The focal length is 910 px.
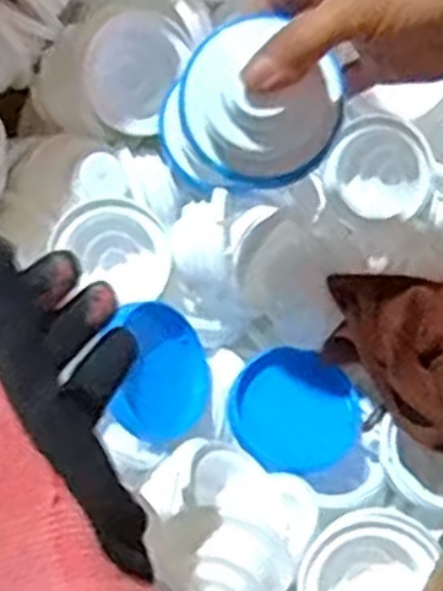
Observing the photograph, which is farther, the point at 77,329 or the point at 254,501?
the point at 254,501

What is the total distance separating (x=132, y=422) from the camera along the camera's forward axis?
501 mm

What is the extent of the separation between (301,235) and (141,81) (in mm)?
144

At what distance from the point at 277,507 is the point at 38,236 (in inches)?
8.97

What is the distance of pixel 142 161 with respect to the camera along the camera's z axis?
0.589m

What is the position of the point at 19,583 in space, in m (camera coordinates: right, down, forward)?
(-0.059, 0.085, 0.262)

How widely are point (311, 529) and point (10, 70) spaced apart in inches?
13.08

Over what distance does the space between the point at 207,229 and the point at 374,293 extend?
0.355ft

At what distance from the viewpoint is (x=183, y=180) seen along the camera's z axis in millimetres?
591

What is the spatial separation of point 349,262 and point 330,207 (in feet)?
0.294

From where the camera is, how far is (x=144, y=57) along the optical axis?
1.925 feet

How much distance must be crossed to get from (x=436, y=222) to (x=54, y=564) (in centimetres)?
38.7

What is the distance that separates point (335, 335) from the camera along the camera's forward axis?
0.531 meters

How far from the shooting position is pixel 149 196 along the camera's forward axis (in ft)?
1.917

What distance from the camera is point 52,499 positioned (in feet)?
0.846

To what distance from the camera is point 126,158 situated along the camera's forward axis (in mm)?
586

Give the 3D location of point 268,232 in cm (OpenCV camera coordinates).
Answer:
(2.8, -3.7, 54.5)

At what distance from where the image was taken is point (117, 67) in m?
0.584

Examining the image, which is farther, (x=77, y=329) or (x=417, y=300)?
(x=417, y=300)

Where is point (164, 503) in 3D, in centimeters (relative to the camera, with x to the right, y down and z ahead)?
(-3.2, 11.5, 49.5)
